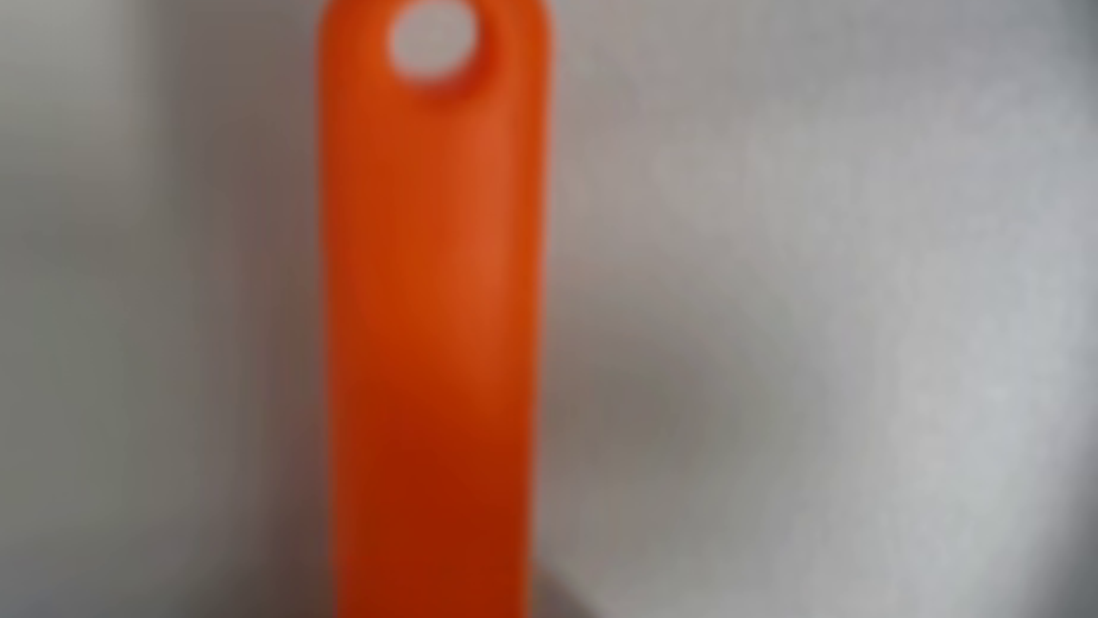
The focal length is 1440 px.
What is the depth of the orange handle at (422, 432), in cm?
9.9
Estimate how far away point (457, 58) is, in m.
0.105
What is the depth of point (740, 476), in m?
0.115
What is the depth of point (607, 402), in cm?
11.3
